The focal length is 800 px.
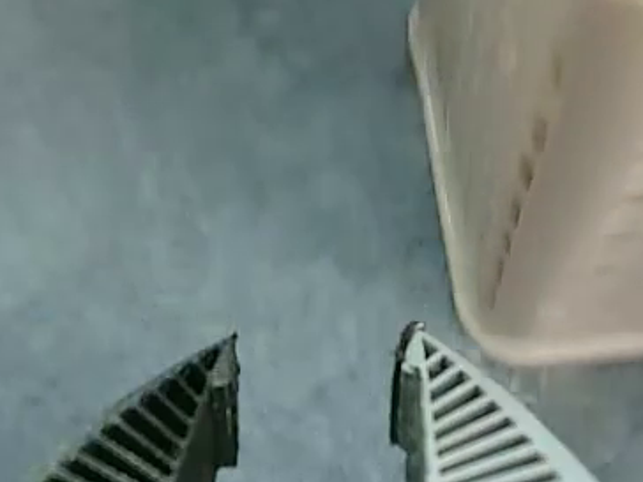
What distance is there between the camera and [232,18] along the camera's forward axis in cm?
31.0

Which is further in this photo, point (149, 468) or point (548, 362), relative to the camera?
point (548, 362)

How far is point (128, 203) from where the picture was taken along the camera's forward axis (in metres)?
0.273

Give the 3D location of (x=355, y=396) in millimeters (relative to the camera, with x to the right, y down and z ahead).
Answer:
(10, 46, 237)

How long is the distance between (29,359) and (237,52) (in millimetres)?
136

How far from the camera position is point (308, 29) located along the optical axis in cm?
30.5

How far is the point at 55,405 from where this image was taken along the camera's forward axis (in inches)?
9.50

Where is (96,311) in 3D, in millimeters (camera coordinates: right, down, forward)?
(-73, 23, 255)

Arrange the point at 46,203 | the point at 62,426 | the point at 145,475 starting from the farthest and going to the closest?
the point at 46,203
the point at 62,426
the point at 145,475

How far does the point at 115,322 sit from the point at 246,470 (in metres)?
0.064

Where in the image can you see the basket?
[601,165]

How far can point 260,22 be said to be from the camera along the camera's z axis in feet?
1.010

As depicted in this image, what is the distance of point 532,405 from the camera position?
23.3cm

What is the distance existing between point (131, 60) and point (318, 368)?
0.143 metres

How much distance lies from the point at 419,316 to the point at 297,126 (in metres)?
0.084

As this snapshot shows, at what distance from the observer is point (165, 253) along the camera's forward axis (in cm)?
26.3

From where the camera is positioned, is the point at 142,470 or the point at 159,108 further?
the point at 159,108

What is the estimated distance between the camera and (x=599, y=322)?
21.9cm
